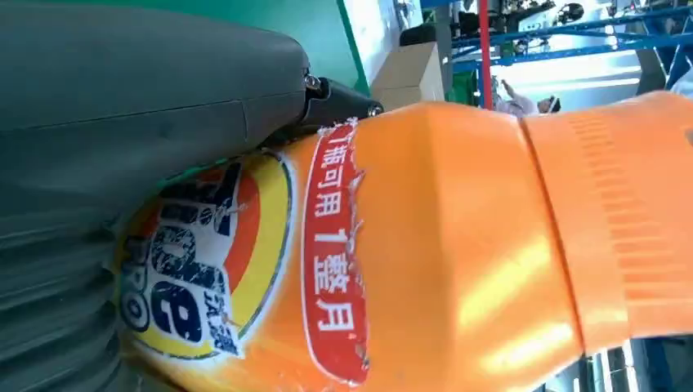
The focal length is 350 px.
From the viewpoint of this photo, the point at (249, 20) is 0.444 metres away.
